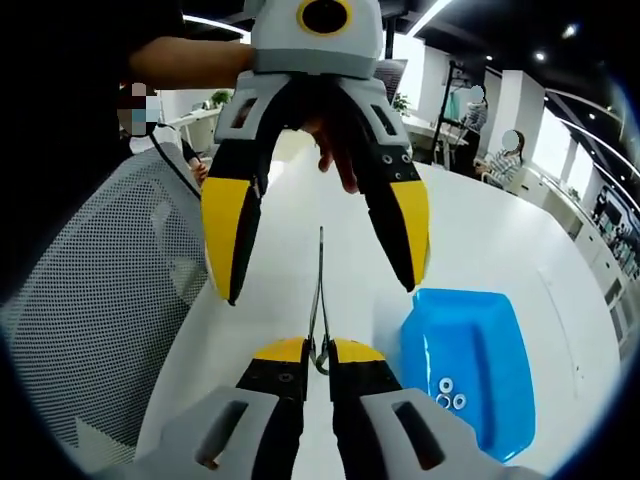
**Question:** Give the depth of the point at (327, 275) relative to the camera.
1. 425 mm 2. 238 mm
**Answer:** 2.

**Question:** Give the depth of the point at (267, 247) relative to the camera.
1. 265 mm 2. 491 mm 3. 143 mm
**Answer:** 1.

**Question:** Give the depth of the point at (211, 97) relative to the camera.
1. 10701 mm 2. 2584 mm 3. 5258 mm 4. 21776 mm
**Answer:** 2.

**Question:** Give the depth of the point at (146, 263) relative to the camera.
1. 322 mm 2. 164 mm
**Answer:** 2.

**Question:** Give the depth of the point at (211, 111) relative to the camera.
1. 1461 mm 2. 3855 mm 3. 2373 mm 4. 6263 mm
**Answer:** 3.

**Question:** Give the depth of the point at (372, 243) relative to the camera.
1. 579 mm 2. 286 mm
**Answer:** 2.

